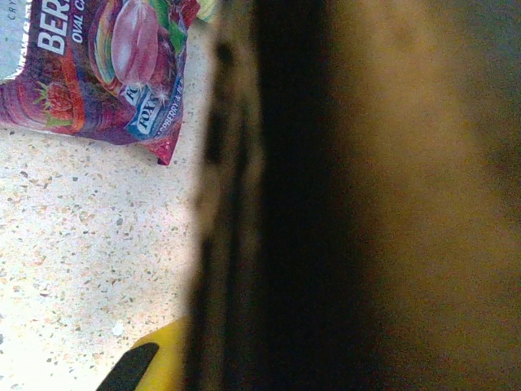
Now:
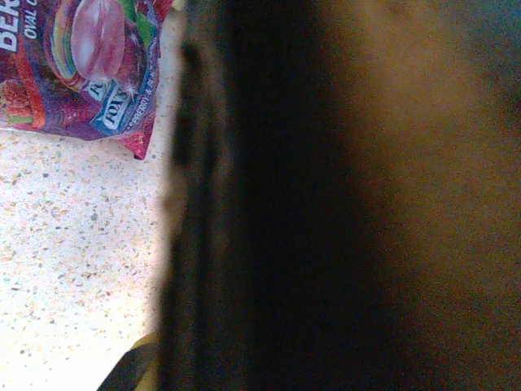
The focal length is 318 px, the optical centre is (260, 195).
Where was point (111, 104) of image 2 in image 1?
[144, 109]
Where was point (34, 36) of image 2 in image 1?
[80, 40]
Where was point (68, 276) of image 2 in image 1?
[94, 282]
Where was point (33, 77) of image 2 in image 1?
[77, 81]
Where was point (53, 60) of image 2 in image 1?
[96, 64]
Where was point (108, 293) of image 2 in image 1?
[131, 299]
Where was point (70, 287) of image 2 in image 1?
[96, 293]
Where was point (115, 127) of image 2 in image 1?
[147, 132]
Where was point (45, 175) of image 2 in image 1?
[74, 179]
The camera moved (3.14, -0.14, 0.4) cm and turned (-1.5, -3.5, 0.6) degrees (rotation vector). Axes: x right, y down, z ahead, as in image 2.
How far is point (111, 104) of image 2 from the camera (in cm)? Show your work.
Match in image 1: (144, 109)
Lens distortion: small
With the camera's turn undone = (144, 109) rotated by (1.5, 3.5, -0.6) degrees = (164, 103)
Shift in x = 164 − 111 = 53 px
Pixels from centre = 164 − 260 = -96 px
Depth = (focal length × move right − pixels from centre × move ahead) ÷ shift = (318 × 3.14 − (-96) × 0.4) ÷ 53 = (998.52 − (-38.4)) ÷ 53 = 1036.92 ÷ 53 = 19.6 cm
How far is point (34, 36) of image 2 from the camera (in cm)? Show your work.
Match in image 1: (80, 40)
Lens distortion: small
With the camera's turn undone = (80, 40) rotated by (1.5, 3.5, -0.6) degrees = (101, 37)
Shift in x = 101 − 34 = 67 px
Pixels from centre = 101 − 260 = -159 px
Depth = (focal length × move right − pixels from centre × move ahead) ÷ shift = (318 × 3.14 − (-159) × 0.4) ÷ 67 = (998.52 − (-63.6)) ÷ 67 = 1062.12 ÷ 67 = 15.9 cm
